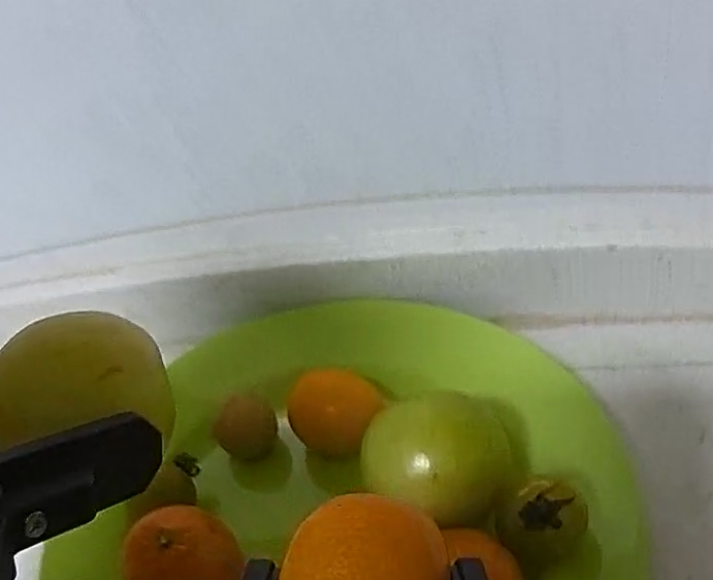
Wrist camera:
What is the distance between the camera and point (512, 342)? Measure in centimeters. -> Point (512, 342) is at a depth of 25.1cm.
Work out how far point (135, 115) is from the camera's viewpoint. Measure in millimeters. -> The range from the camera to point (135, 115) is 250mm.
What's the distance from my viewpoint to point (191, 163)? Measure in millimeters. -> From the lens, point (191, 163) is about 265mm away.
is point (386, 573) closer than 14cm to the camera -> yes
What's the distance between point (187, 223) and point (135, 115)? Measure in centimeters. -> The real-world distance between point (187, 223) and point (135, 115) is approximately 5.8cm.
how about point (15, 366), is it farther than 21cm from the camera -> no
